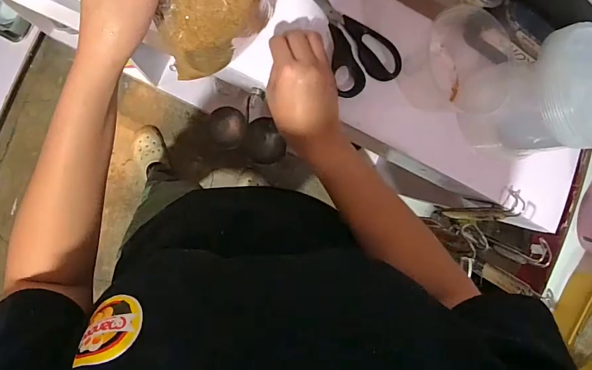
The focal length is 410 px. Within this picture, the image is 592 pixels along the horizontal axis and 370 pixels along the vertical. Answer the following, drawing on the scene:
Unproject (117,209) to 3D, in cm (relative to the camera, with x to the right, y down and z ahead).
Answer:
(-56.3, 9.1, 122.1)

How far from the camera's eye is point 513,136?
443 millimetres

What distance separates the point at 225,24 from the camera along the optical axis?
287mm

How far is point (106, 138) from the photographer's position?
0.287m

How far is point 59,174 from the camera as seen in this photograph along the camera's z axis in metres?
0.265

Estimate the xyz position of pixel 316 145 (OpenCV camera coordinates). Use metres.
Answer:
(0.020, -0.037, 0.392)

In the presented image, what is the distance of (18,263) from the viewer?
11.09 inches

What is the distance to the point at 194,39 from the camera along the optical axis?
0.289 metres

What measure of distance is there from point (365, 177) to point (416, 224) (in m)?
0.066

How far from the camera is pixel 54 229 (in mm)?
278

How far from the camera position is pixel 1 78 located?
0.966 m

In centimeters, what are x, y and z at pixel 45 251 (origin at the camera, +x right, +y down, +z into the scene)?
(-19.5, 6.1, 28.0)

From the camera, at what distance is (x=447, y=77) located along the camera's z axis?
47.5 cm
